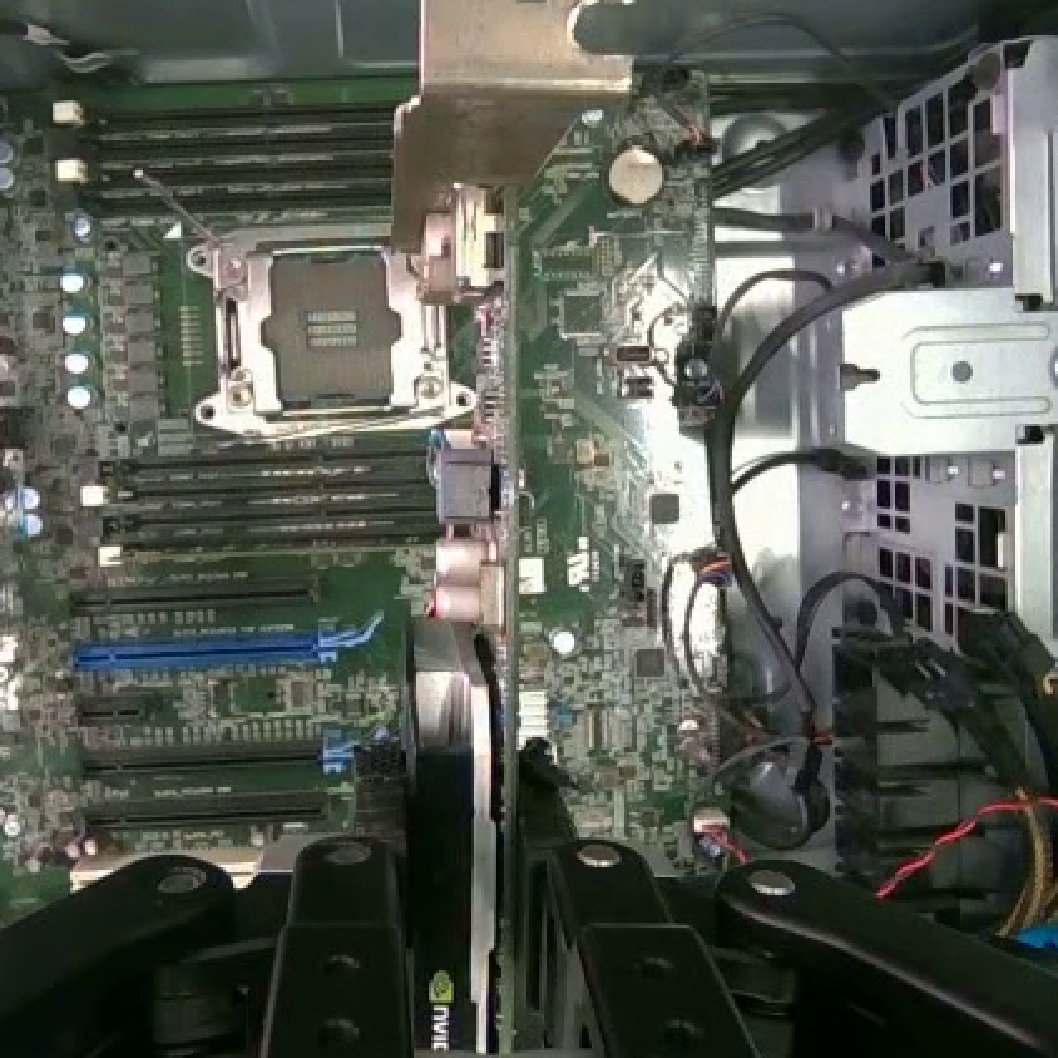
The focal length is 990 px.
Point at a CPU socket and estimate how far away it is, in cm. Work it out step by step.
Pixel: (332, 347)
Edge pixels: (217, 335), (445, 324)
Apparent size = √((445 - 217)² + (335 - 324)²) = 228 px
Actual size ≈ 8.3 cm
Distance = focal length × actual size / apparent size = 990 × 8.3 / 228 = 36.0 cm
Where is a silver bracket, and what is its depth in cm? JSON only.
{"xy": [505, 71], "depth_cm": 11.1}
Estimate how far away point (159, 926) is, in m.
0.09
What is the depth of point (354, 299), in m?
0.36
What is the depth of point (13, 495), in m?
0.36
